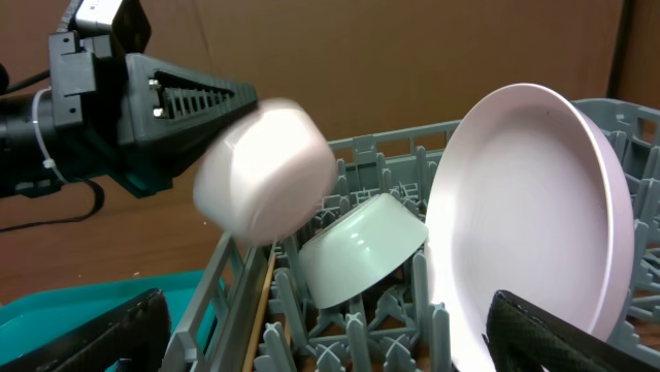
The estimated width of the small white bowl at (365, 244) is 5.2cm.
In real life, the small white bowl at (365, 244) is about 10.1cm long.
